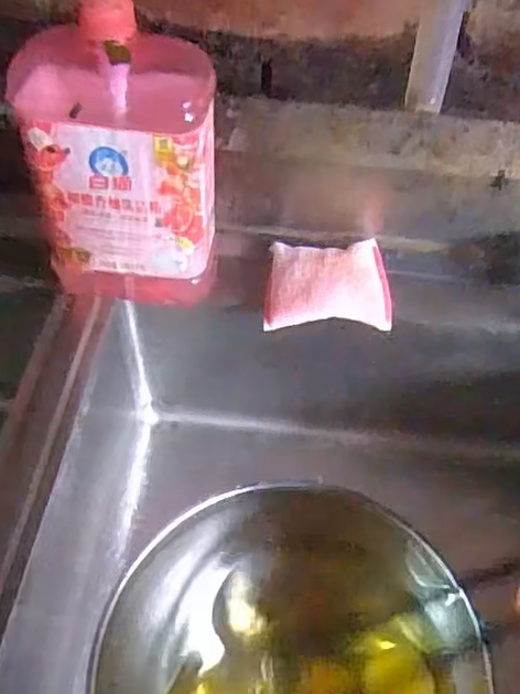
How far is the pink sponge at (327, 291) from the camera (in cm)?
62.3
